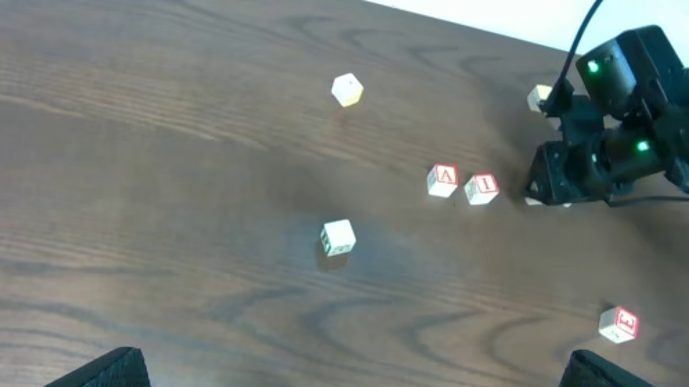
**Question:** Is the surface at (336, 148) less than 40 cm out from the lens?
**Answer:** No

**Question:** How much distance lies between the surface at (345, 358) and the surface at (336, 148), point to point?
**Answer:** About 27.4 cm

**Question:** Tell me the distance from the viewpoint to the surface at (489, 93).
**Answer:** About 73.2 cm

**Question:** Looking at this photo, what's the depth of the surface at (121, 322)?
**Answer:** About 44.2 cm

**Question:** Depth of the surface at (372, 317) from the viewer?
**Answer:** About 50.2 cm

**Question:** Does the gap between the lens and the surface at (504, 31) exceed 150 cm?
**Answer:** No

